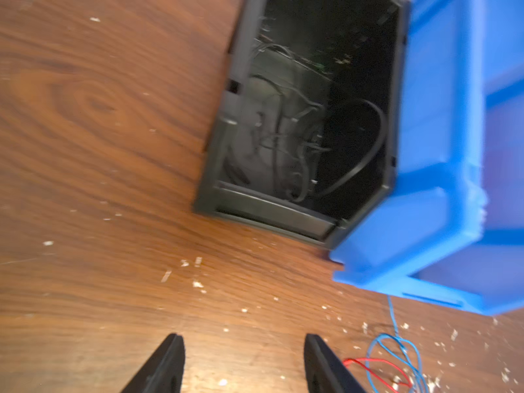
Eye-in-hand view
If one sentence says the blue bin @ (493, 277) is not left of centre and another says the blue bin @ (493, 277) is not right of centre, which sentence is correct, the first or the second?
the first
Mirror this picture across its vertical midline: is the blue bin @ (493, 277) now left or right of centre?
left
